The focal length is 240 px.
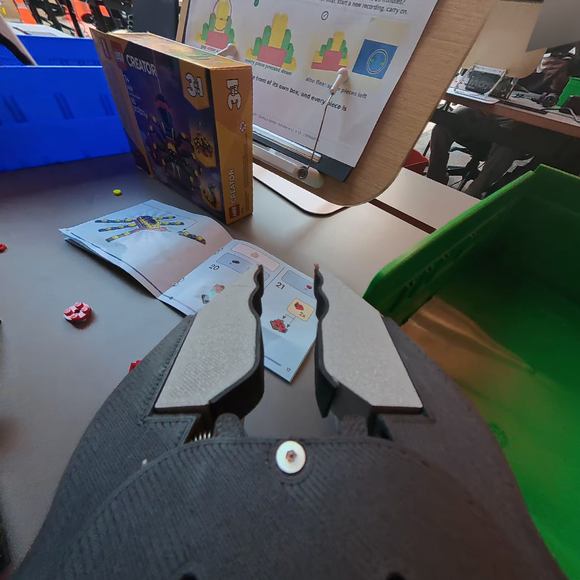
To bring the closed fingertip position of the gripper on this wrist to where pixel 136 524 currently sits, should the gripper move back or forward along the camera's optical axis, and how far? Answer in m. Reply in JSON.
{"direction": "back", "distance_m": 0.112}

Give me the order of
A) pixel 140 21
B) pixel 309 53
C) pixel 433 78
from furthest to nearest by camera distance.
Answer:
1. pixel 140 21
2. pixel 309 53
3. pixel 433 78

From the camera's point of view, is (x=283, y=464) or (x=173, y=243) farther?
(x=173, y=243)

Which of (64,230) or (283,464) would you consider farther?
(64,230)

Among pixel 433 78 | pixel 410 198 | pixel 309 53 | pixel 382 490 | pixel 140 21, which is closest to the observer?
pixel 382 490

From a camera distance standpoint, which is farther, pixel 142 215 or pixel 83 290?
pixel 142 215

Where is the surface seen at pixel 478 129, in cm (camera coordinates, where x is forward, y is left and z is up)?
(119.6, -92.5, 79.1)

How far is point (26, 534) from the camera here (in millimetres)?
115

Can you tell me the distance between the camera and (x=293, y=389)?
0.17m

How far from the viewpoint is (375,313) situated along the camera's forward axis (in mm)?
96

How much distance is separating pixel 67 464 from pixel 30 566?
133mm

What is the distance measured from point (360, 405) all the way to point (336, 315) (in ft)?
0.12

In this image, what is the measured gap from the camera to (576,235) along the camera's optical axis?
0.24 m

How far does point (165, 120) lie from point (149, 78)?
0.03m

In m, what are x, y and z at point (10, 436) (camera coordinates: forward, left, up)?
(0.138, 0.159, -0.084)

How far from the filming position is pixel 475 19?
0.18m

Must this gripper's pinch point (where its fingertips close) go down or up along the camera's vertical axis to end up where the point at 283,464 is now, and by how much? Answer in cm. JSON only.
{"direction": "down", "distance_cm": 5.0}

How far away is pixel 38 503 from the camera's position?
122mm

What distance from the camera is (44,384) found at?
0.16 m

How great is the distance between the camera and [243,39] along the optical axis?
267mm

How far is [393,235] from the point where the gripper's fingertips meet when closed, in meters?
0.22

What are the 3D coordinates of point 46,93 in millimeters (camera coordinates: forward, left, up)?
(283, 282, 229)

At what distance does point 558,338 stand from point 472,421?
0.27 m

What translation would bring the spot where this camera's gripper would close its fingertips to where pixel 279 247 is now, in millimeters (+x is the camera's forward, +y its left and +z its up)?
(119, 12, 33)

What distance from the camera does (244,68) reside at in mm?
201

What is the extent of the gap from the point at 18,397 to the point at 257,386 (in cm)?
18.1

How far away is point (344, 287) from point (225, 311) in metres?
0.05
